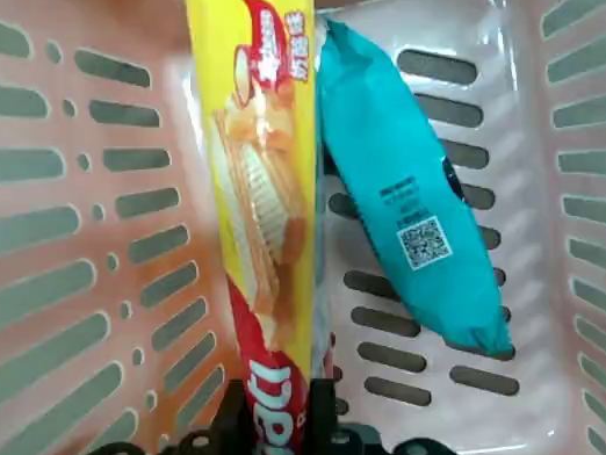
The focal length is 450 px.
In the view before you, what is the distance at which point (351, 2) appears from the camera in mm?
191

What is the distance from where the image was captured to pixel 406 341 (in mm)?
213

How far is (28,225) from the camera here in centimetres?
11.8

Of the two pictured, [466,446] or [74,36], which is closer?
[74,36]

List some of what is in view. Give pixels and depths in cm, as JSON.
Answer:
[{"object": "pink basket", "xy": [41, 251], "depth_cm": 12.0}, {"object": "long yellow packet", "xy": [257, 192], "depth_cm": 10.0}, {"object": "teal packet", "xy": [408, 233], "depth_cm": 15.7}]

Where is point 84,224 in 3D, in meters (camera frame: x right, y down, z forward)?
(-0.067, -0.001, 0.138)

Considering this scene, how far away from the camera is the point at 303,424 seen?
123 mm

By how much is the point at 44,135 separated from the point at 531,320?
204 mm

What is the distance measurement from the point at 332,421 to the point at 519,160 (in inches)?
5.43

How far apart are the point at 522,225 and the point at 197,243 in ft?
0.479

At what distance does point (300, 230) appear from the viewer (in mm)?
105

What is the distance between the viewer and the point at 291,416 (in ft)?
0.393

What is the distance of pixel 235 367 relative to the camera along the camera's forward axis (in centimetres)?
22.1

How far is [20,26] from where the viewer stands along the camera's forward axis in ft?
0.415

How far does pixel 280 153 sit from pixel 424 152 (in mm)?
71

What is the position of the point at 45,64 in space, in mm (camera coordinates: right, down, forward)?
(-76, -48, 134)

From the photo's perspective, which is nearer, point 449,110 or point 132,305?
point 132,305
